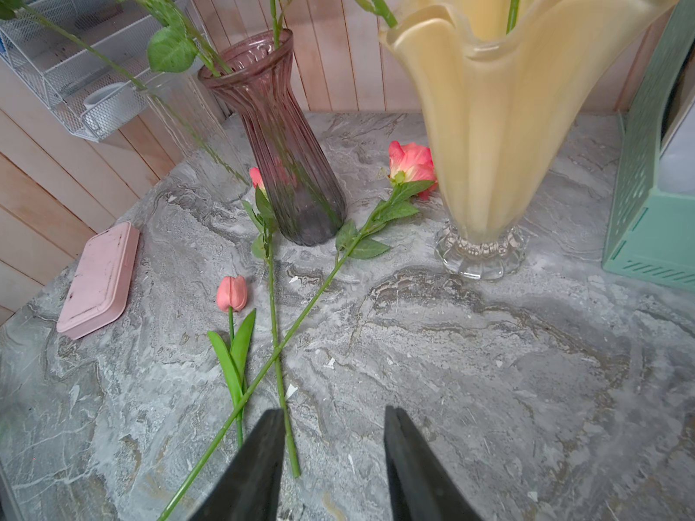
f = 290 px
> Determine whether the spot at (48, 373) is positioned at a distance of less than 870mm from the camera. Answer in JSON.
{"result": true}
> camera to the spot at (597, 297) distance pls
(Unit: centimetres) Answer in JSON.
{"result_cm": 27.8}
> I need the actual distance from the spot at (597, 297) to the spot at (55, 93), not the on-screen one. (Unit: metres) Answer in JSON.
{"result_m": 0.825}
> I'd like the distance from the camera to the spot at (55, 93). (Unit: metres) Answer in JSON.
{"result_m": 0.482}
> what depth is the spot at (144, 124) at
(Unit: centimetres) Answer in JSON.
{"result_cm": 68.8}
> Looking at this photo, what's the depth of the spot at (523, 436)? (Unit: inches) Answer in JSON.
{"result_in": 9.1}
